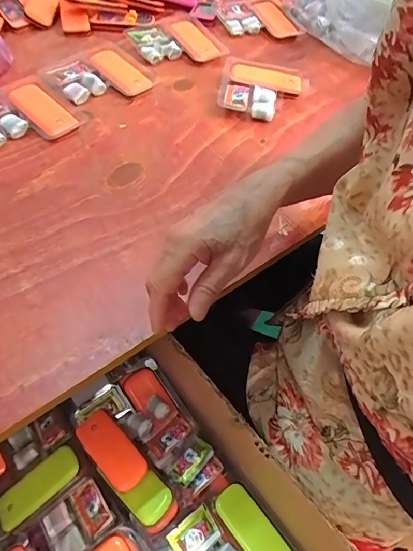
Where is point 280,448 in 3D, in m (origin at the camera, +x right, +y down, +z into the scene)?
(0.078, 0.181, 0.404)

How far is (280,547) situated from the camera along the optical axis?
43.2 centimetres

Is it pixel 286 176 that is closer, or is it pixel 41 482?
pixel 286 176

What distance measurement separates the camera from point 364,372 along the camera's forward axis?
0.24m

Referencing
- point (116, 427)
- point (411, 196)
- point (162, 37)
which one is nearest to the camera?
point (411, 196)

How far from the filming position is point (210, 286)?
28.1cm

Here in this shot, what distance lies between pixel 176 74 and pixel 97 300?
1.328 feet

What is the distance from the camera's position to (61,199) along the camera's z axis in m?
0.43

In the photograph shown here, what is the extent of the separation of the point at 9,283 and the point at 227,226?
0.23m

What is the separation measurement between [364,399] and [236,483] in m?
0.28

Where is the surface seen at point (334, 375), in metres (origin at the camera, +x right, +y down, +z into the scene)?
(0.120, 0.093, 0.363)

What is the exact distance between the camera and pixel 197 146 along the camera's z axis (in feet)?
1.65

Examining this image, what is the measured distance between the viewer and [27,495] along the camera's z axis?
1.509 ft

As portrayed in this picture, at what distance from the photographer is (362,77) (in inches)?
24.18

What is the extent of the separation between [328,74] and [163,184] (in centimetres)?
36.4

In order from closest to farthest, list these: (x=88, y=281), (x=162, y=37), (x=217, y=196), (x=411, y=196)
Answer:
(x=411, y=196) < (x=217, y=196) < (x=88, y=281) < (x=162, y=37)

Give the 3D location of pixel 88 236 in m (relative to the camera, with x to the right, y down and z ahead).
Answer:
(-0.124, -0.041, 0.408)

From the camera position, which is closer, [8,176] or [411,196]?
[411,196]

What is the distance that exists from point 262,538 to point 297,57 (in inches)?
27.23

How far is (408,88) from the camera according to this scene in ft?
0.85

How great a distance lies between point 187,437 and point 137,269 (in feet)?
0.75

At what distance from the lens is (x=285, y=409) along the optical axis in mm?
406
